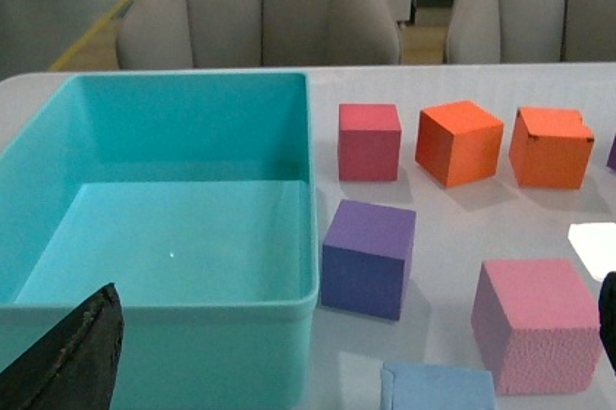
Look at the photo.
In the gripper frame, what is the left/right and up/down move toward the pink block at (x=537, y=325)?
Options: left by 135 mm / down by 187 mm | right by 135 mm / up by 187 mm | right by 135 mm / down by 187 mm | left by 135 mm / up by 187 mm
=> right by 135 mm / down by 187 mm
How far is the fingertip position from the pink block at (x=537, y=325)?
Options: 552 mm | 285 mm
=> 285 mm
